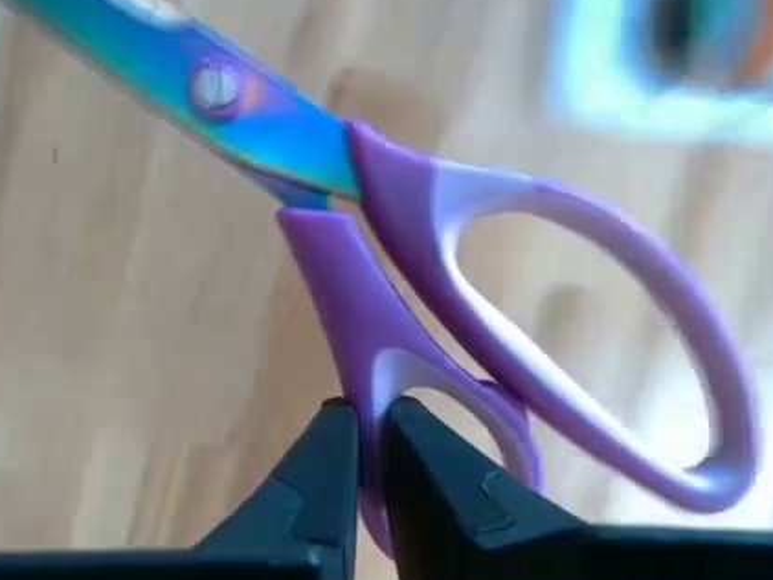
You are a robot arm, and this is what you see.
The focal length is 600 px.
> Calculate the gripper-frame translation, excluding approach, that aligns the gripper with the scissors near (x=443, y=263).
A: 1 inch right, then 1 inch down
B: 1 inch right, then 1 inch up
B: 1 inch right, then 1 inch up
